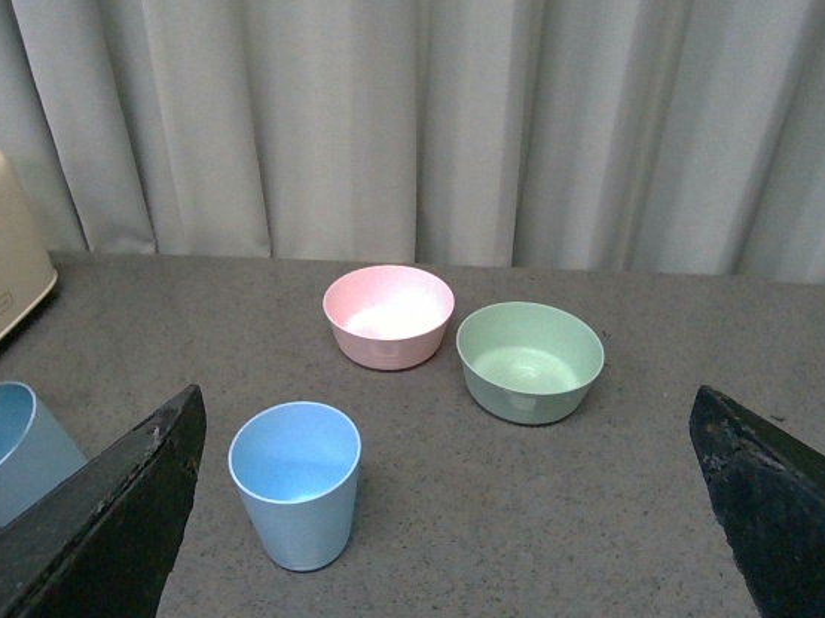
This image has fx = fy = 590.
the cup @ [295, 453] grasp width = 2.8 inches
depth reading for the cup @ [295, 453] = 15.6 inches
